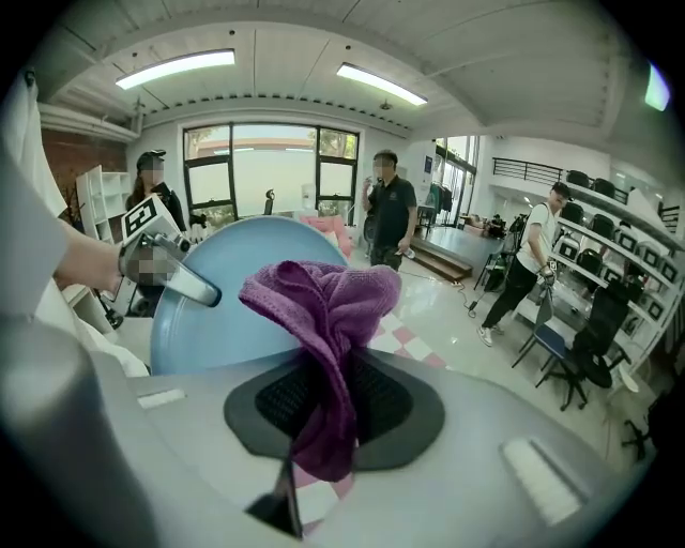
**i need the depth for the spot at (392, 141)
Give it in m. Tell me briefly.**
The depth is 3.09m.

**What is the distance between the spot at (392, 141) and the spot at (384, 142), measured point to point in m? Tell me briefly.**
approx 0.22m

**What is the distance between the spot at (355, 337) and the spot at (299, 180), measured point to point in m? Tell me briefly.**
I get 3.63m.

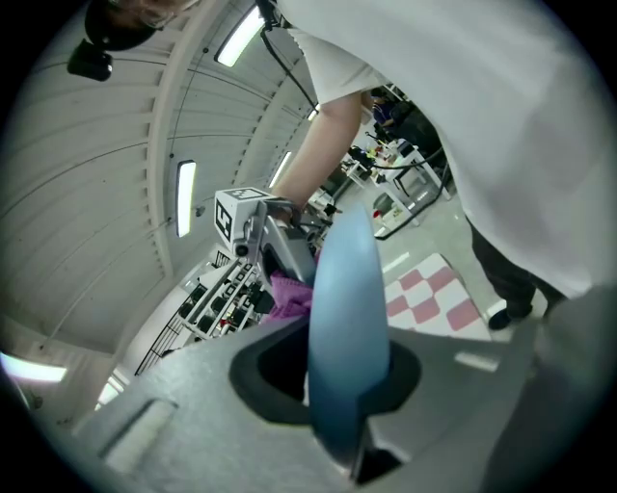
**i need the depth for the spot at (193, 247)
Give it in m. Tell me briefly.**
The depth is 2.76m.

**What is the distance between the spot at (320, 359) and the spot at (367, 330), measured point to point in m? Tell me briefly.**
approx 0.03m

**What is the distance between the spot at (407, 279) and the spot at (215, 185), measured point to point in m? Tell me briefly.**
I get 3.21m.

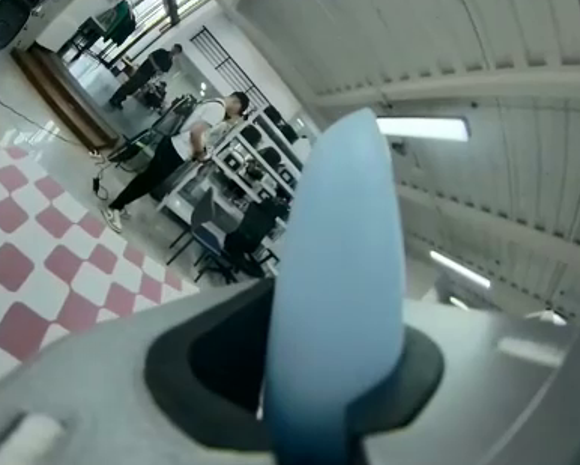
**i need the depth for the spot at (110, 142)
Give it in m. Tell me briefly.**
The depth is 2.19m.

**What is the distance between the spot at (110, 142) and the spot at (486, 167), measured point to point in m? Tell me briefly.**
approx 4.43m

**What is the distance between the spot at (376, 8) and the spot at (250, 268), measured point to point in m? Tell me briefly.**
I get 2.88m.

